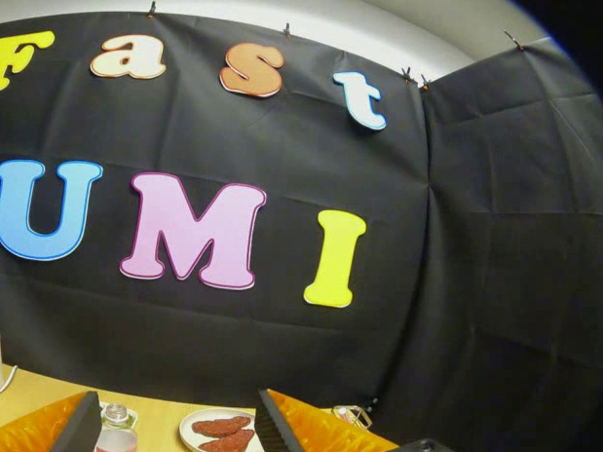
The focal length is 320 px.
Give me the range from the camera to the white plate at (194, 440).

17.7 inches.

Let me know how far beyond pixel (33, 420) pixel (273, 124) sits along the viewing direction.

32.8 inches.

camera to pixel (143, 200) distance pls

28.9 inches.

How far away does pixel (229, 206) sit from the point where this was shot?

32.0 inches.

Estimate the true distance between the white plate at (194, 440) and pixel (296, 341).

17.1 inches.

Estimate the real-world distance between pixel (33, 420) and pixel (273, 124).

36.9 inches.

